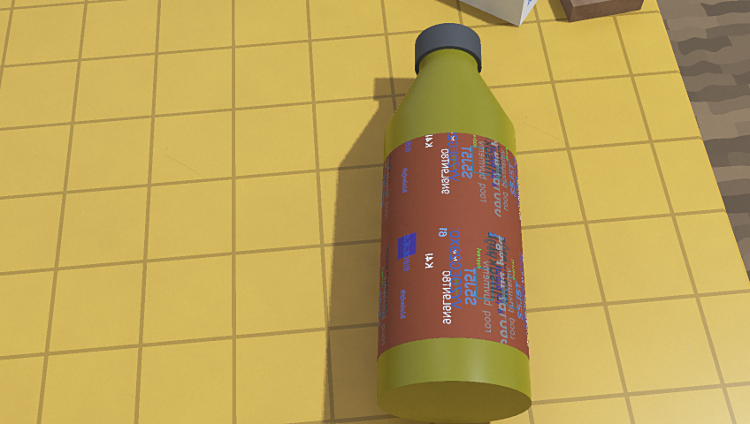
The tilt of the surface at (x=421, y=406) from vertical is 0°.
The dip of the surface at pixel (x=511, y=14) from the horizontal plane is 90°.
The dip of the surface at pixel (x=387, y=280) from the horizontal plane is 62°.
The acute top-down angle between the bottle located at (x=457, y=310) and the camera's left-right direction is 88°.
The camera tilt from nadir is 29°.
